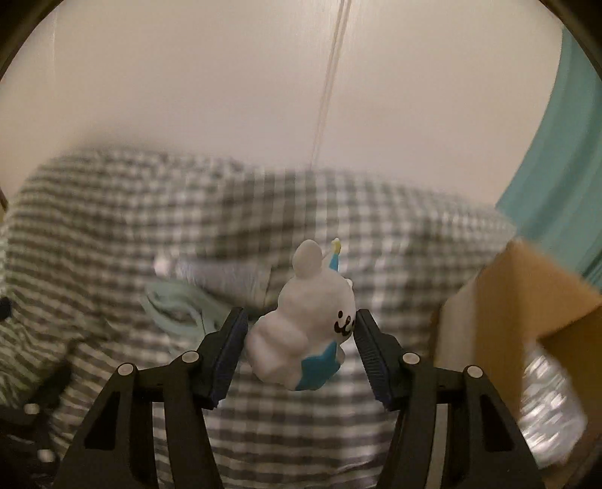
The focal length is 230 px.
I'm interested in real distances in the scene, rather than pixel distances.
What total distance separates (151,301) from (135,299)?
2.2 cm

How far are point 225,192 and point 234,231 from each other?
46 millimetres

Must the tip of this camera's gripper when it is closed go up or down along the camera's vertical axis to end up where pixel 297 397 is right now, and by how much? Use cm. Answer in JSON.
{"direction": "down", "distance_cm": 7.0}

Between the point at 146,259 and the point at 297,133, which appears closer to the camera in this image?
the point at 146,259

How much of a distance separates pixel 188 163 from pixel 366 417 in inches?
12.07

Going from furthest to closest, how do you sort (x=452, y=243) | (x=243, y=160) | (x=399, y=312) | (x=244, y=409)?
(x=243, y=160) → (x=452, y=243) → (x=399, y=312) → (x=244, y=409)

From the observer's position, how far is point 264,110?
0.220m

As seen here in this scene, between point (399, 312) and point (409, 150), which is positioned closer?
point (399, 312)

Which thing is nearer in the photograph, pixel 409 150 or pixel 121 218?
pixel 121 218

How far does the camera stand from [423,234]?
0.209 m

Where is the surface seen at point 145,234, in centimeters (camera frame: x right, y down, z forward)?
(-16.7, -1.7, 20.8)

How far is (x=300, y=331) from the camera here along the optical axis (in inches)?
3.78

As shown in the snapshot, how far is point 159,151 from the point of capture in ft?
0.801

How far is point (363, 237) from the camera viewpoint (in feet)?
0.658

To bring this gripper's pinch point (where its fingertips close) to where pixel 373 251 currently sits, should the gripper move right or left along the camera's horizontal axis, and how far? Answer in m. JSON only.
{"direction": "right", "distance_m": 0.063}

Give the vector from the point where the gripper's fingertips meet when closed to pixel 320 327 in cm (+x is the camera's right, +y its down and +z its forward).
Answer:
(0.7, -0.3, -3.3)

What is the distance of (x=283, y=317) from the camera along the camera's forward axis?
0.099 m

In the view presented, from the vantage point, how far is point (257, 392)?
14.5 cm

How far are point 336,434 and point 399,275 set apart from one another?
0.141 m

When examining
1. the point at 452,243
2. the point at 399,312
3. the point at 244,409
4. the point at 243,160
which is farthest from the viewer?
the point at 243,160

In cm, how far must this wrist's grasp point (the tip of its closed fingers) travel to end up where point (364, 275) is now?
8.0

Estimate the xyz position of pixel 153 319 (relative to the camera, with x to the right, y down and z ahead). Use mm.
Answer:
(-136, 65, 177)

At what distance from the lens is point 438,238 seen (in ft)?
0.692

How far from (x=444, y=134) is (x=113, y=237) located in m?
0.409

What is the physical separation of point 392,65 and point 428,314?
254 mm

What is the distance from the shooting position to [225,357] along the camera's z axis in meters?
0.080

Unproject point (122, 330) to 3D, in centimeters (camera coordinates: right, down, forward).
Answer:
(-17.2, 7.8, 16.5)
